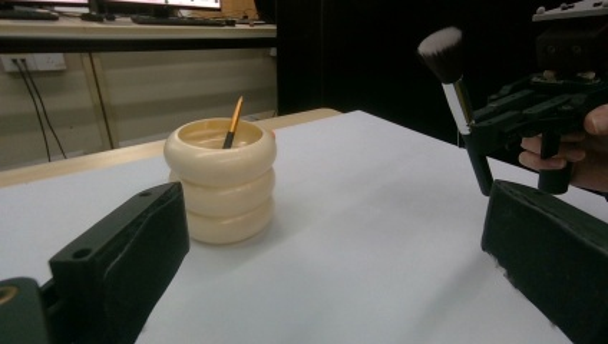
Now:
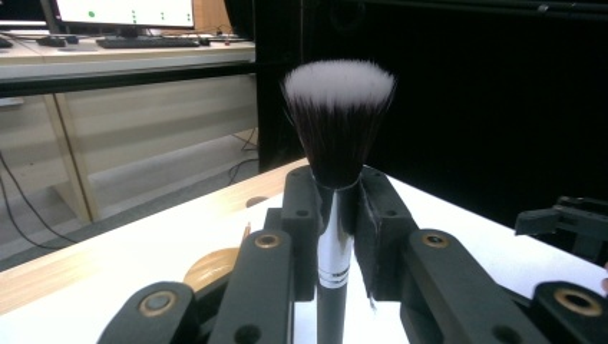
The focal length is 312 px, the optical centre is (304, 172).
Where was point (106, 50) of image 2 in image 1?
[140, 25]
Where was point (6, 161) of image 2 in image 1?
[51, 122]
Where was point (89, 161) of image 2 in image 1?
[121, 129]
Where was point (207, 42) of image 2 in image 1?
[232, 23]
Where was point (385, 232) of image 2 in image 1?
on the gripper
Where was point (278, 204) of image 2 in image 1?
[283, 133]
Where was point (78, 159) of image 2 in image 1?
[111, 126]
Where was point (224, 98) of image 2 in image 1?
[247, 77]
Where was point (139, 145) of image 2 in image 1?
[166, 117]
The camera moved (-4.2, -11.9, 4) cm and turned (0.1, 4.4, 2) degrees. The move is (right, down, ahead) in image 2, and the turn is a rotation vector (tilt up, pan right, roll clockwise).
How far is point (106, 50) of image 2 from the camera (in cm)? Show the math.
In image 1: (140, 25)
Lens distortion: small
Without the rotation = (140, 25) rotated by (-0.1, -4.4, -2) degrees = (103, 25)
Disparity in y = 25 - 50 = -25 px
Pixels from centre = 25 - 172 = -147 px
Depth = (focal length * move down - pixels from centre * move ahead) / disparity = (312 * (-11.9) - (-147) * 4) / (-25) = (-3712.8 - (-588)) / (-25) = -3124.8 / (-25) = 125.0 cm
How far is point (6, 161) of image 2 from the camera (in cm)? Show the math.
In image 1: (51, 122)
Lens distortion: small
Without the rotation = (51, 122) rotated by (-0.1, -4.4, -2) degrees = (7, 129)
Disparity in y = 129 - 161 = -32 px
Pixels from centre = 129 - 172 = -43 px
Depth = (focal length * move down - pixels from centre * move ahead) / disparity = (312 * (-11.9) - (-43) * 4) / (-32) = (-3712.8 - (-172)) / (-32) = -3540.8 / (-32) = 110.7 cm
